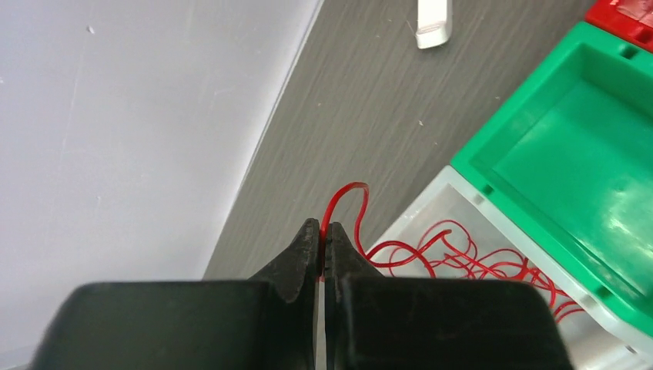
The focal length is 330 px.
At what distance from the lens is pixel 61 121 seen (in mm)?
342

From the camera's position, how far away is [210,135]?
466mm

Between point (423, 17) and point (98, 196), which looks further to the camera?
point (98, 196)

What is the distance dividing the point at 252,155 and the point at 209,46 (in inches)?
6.97

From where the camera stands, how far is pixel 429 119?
0.35 meters

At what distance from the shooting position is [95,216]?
0.42 m

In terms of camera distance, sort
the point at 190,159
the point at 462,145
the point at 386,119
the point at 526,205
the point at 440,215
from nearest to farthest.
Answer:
the point at 526,205 < the point at 440,215 < the point at 462,145 < the point at 386,119 < the point at 190,159

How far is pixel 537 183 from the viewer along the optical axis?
0.28 m

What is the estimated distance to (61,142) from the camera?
0.35 meters

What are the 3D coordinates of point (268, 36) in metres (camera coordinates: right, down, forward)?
(-0.077, -0.200, 0.442)

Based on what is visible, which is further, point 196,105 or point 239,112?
point 239,112

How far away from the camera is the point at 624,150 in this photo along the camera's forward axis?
250mm

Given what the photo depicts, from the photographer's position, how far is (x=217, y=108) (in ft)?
1.48

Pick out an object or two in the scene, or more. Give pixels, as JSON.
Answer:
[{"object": "red cable", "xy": [333, 204]}]

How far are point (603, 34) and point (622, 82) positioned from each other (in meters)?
0.04

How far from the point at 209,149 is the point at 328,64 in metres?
0.21

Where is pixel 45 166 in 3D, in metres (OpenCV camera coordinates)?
(-0.303, -0.022, 0.355)

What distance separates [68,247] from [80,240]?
0.01 m
